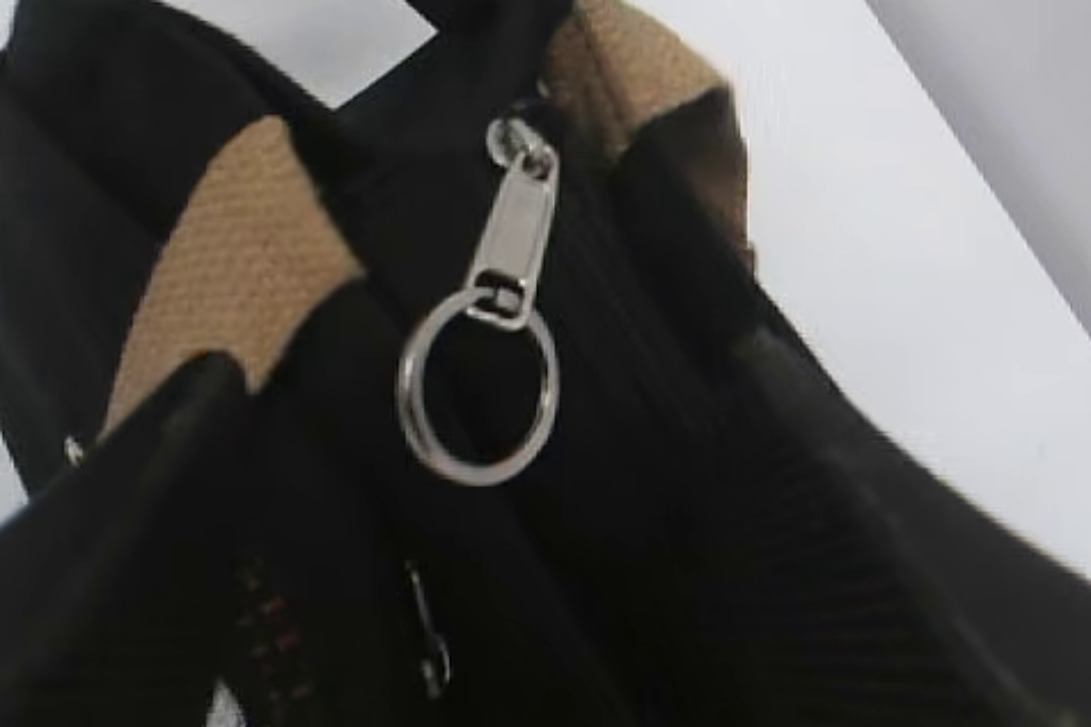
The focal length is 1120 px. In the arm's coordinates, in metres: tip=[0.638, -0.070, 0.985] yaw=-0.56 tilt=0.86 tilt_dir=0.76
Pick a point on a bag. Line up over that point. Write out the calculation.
Bag: at (312, 569)
Spot straight below the gripper: (452, 469)
Error right in the picture ≈ -0.014 m
Error up in the picture ≈ -0.010 m
Picture right, in the arm's axes = (cos(yaw), sin(yaw)) = (cos(-0.56), sin(-0.56)) = (0.847, -0.531)
Picture up, in the arm's axes = (-sin(yaw), cos(yaw)) = (0.531, 0.847)
Move = error right × picture right + error up × picture up = -0.014 × (0.847, -0.531) + (-0.010) × (0.531, 0.847) = (-0.017, -0.001) m
Target = tip + move = (0.638, -0.070) + (-0.017, -0.001) = (0.621, -0.071) m
Length of the move = √((-0.017)² + (-0.001)²) = 0.017 m
Lined up before the move (within 0.02 m)? 0.017 < 0.02, so yes
